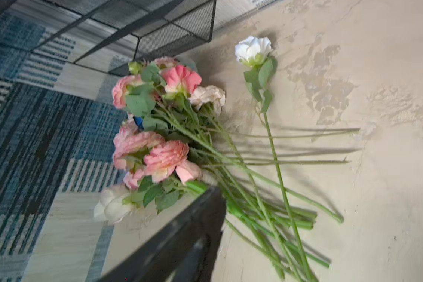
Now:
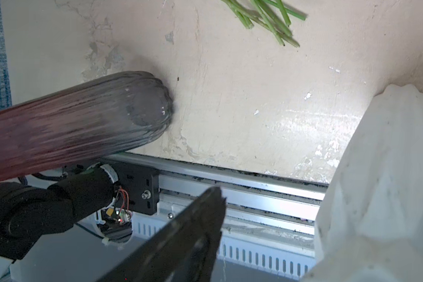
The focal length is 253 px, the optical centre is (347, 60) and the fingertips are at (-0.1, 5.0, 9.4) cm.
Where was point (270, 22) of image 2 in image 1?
[299, 271]
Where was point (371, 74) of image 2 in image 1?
out of view
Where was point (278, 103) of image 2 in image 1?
out of view
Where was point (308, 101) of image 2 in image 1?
out of view
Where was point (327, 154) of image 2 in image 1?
out of view
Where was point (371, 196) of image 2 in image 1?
out of view
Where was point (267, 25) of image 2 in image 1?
[296, 275]
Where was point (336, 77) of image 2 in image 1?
out of view
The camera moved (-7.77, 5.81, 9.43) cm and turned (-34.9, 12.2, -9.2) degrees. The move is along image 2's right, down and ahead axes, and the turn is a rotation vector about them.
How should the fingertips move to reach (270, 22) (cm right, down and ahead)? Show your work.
Match in image 1: (299, 271)
Lens distortion: small, but non-square pixels can throw off triangulation
Depth ≈ 32.1 cm
Right of the camera ≈ -9.9 cm
Down from the camera ≈ -4.6 cm
From the fingertips = (right, down, depth) - fingertips = (-9.9, -4.6, 32.1) - (-0.1, 5.0, 9.4) = (-9.8, -9.6, 22.7) cm
Would the fingertips close on that exact spot? no
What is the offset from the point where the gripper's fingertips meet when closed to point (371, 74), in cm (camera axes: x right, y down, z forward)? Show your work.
Match in image 1: out of view, so can't triangulate
Depth ≈ 30.6 cm
Right of the camera ≈ 2.9 cm
Down from the camera ≈ 1.5 cm
From the fingertips = (right, down, depth) - fingertips = (2.9, 1.5, 30.6) - (-0.1, 5.0, 9.4) = (3.0, -3.5, 21.2) cm
Would the fingertips close on that exact spot? no
